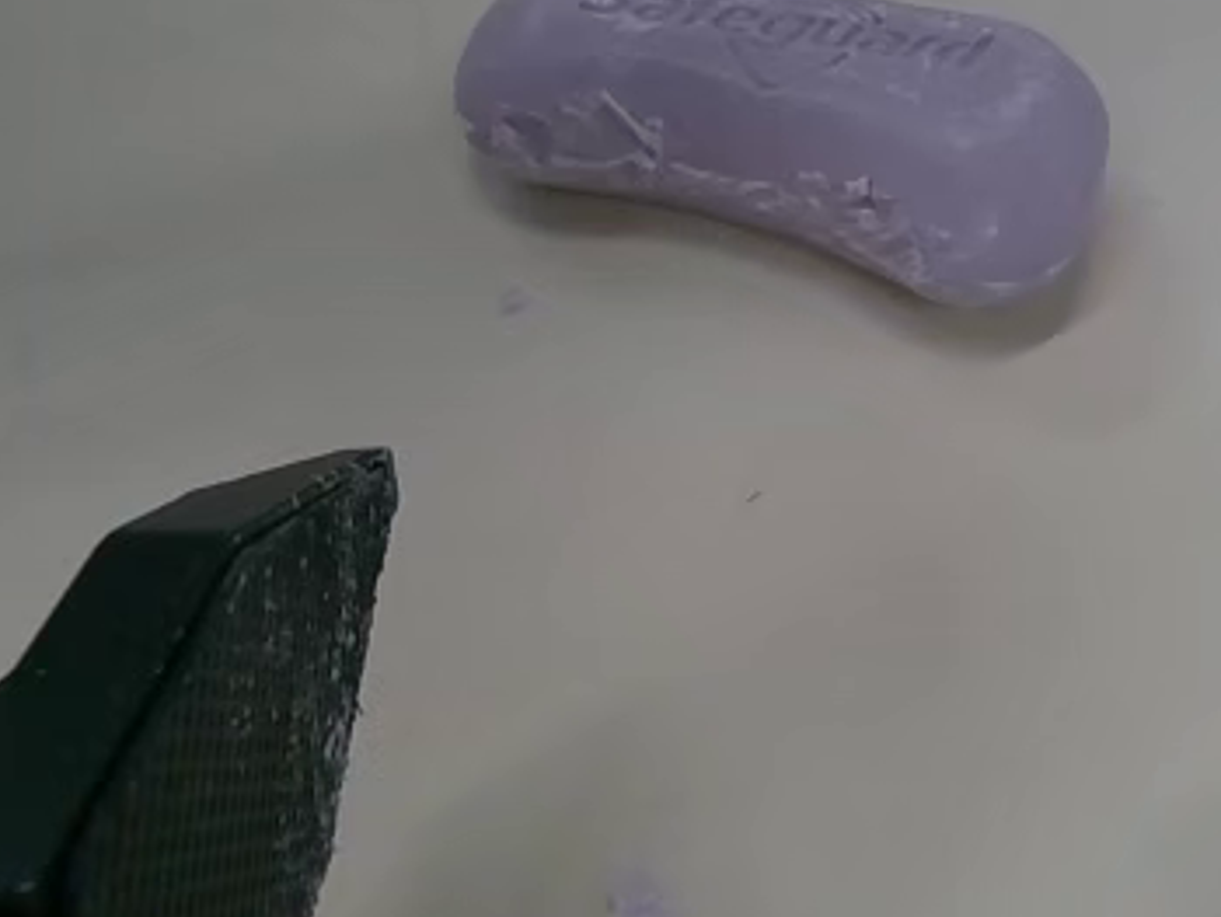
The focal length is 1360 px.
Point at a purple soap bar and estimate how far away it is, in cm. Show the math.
Location: (922, 144)
Opposite edges: (471, 36), (1097, 192)
Size in the image = √((1097 − 471)² + (192 − 36)²) = 645 px
Actual size ≈ 8.3 cm
Depth = focal length × actual size / size in the image = 1360 × 8.3 / 645 = 17.5 cm
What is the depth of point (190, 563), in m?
0.072
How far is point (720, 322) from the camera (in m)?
0.182
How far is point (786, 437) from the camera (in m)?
0.170
